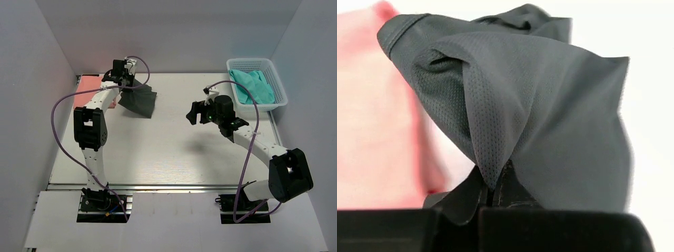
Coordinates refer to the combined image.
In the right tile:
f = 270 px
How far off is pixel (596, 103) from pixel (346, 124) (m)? 0.249 m
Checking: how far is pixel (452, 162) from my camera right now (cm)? 29.1 cm
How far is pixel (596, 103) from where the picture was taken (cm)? 23.9 cm
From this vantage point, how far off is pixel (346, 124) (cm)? 27.3 cm
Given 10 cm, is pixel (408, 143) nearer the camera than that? No
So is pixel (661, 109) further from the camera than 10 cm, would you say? Yes
